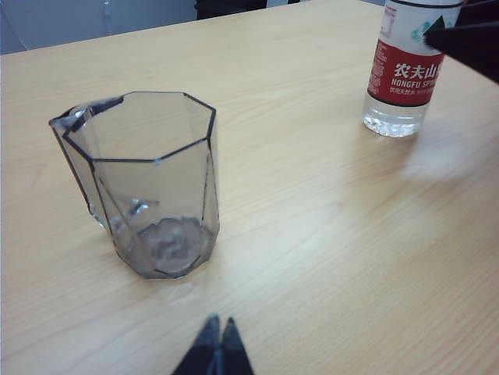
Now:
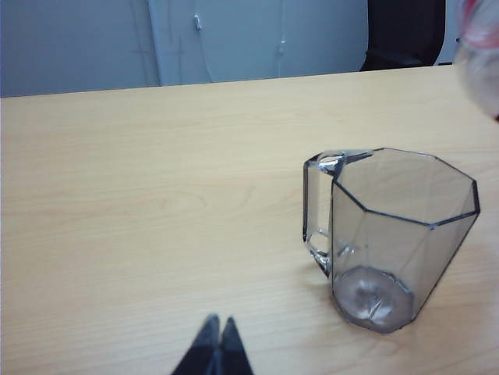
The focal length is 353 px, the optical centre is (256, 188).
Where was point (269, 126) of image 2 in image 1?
[68, 94]
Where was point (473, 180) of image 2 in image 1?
[212, 109]
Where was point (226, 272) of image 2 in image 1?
[5, 267]
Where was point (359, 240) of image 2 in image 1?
[104, 193]
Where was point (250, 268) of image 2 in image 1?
[36, 255]
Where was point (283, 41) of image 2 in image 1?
[107, 3]
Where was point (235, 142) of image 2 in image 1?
[24, 119]
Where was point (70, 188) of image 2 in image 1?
out of view
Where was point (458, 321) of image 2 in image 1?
[249, 244]
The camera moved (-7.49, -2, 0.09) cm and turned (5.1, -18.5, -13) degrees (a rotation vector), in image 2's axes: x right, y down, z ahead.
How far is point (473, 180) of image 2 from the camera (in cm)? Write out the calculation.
In image 1: (212, 109)
Lens distortion: small
Corrected for the turn = (212, 109) rotated by (-5.1, 18.5, 13) degrees = (342, 145)
Shift in x = 342 - 473 = -131 px
Pixels from centre = 342 - 256 = 86 px
Depth = (focal length * move right - pixels from centre * move ahead) / shift = (353 * (-7.49) - 86 * 0.09) / (-131) = (-2643.97 - 7.74) / (-131) = -2651.71 / (-131) = 20.2 cm
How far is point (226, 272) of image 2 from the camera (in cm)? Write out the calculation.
In image 1: (5, 267)
Lens distortion: small
Corrected for the turn = (5, 267) rotated by (-5.1, 18.5, 13) degrees = (133, 247)
Shift in x = 133 - 226 = -93 px
Pixels from centre = 133 - 256 = -123 px
Depth = (focal length * move right - pixels from centre * move ahead) / shift = (353 * (-7.49) - (-123) * 0.09) / (-93) = (-2643.97 - (-11.07)) / (-93) = -2632.9 / (-93) = 28.3 cm
